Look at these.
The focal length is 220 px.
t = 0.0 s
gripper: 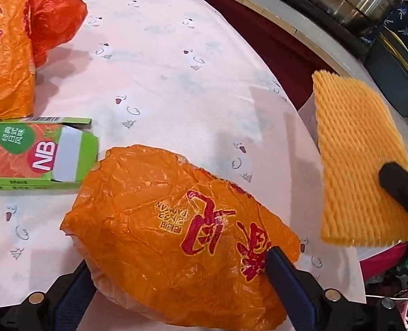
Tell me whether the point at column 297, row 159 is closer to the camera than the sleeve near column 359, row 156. no
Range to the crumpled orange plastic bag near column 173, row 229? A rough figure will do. 3 in
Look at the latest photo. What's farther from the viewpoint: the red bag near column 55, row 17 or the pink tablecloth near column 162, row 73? the pink tablecloth
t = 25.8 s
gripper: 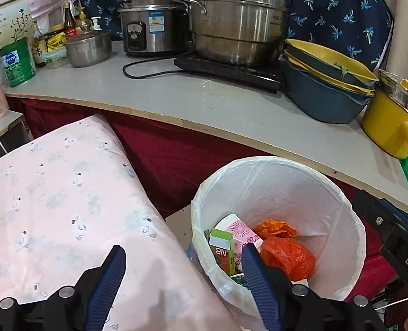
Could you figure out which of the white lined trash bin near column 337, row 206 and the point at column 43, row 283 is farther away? the white lined trash bin near column 337, row 206
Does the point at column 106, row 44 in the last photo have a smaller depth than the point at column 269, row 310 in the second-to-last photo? no
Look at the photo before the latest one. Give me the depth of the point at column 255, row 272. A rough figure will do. 4 in
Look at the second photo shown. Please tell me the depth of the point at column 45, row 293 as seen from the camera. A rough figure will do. 7 in
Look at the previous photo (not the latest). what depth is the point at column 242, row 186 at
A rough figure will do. 6 in
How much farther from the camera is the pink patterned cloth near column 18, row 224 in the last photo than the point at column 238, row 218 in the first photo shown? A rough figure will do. 5 in
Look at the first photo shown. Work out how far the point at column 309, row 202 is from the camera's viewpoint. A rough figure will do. 7 in
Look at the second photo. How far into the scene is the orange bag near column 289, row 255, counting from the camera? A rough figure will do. 13 in
